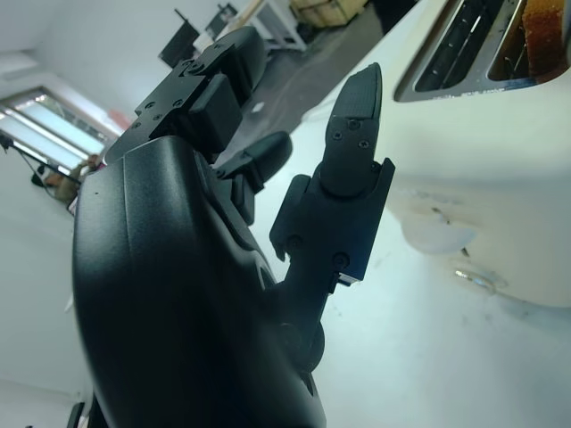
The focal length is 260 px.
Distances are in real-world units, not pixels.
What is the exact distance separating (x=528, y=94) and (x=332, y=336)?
0.268 meters

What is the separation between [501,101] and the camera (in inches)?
4.64

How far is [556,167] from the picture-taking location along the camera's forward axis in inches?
3.72

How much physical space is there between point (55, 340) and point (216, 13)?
3500mm

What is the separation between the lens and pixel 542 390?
164mm

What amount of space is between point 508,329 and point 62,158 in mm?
4156

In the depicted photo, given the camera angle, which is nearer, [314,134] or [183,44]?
[314,134]

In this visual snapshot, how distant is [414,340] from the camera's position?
0.772 ft

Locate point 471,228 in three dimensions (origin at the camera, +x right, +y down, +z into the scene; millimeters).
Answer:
(103, 12, 142)

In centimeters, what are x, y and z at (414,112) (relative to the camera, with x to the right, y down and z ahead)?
(7.6, -5.3, 14.8)

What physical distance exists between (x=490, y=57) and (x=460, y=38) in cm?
5.2

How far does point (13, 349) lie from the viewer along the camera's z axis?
62.84 inches

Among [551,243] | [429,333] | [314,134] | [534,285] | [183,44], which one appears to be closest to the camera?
[551,243]

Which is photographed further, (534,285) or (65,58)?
(65,58)

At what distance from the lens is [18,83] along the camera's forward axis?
3164 mm

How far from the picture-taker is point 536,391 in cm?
16.5

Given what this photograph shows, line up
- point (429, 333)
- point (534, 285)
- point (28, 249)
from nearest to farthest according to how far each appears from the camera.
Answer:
point (534, 285) < point (429, 333) < point (28, 249)

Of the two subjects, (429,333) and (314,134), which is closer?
(429,333)

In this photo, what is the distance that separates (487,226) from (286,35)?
385.4cm

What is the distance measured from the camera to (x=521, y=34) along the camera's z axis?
14.2cm

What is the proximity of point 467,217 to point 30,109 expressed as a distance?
4.621 m

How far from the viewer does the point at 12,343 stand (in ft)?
5.283

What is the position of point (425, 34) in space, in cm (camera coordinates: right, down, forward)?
(10.1, -11.9, 18.1)
